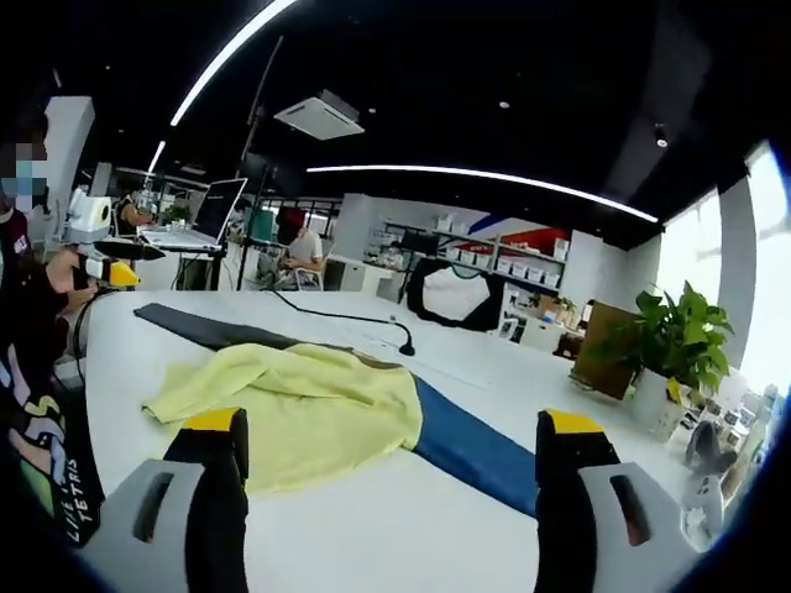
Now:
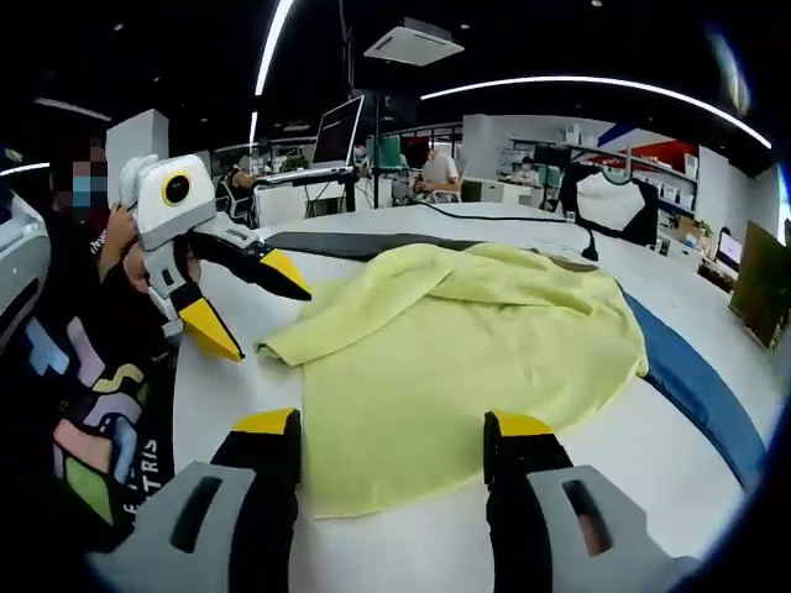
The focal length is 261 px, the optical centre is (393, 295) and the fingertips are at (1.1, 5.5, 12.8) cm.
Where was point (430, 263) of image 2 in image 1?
[255, 360]
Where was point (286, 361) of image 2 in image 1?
[159, 419]
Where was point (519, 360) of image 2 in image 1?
[302, 434]
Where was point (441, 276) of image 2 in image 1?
[259, 372]
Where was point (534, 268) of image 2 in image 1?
[341, 366]
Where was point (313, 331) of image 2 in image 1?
[174, 401]
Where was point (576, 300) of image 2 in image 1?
[361, 395]
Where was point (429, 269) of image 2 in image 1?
[254, 365]
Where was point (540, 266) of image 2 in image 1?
[347, 364]
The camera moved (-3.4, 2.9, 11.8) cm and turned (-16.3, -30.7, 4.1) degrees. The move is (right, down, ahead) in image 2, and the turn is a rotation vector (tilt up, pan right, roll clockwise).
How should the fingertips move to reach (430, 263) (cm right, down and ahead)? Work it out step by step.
In image 1: (255, 360)
Lens distortion: too large to triangulate
Estimated depth ≈ 27.3 cm
Right of the camera = (x − centre x) × depth / focal length = (430 − 393) × 27.3 / 261 = 3.9 cm
Down from the camera = (y − centre y) × depth / focal length = (263 − 295) × 27.3 / 261 = -3.3 cm
Offset = (right, down, depth) − fingertips = (3.9, -3.3, 27.3) − (1.1, 5.5, 12.8) = (2.8, -8.8, 14.5) cm
Would the fingertips close on that exact spot? no
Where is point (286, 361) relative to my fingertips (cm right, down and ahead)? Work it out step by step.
In image 1: (159, 419)
Lens distortion: too large to triangulate
Estimated depth ≈ 15.4 cm
Right of the camera ≈ -6.9 cm
Down from the camera ≈ 4.3 cm
Offset = (right, down, depth) − fingertips = (-6.9, 4.3, 15.4) − (1.1, 5.5, 12.8) = (-8.0, -1.2, 2.6) cm
Would the fingertips close on that exact spot? no
